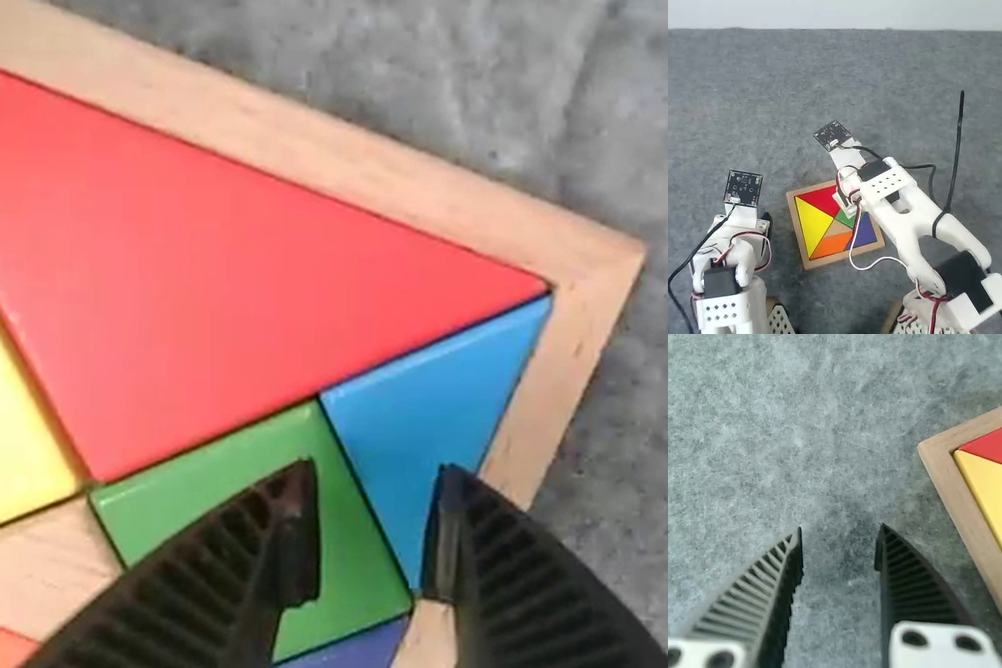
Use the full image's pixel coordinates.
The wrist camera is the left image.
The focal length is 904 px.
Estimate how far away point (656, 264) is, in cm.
13.6
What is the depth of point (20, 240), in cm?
12.9
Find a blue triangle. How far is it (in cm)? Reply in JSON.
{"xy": [439, 399], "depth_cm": 13.5}
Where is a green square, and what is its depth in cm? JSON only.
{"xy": [182, 493], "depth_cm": 13.6}
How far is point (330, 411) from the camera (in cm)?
13.4
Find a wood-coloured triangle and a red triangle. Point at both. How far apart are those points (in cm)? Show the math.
Wood-coloured triangle: at (8, 569), depth ~ 14.0 cm
Red triangle: at (178, 270), depth ~ 13.0 cm
Gap across the image ~ 5.3 cm
Depth gap = 14.0 - 13.0 = 1.0 cm
Straight-line distance = sqrt(gap across the image**2 + depth gap**2) = sqrt(5.3**2 + 1.0**2) = 5.4 cm
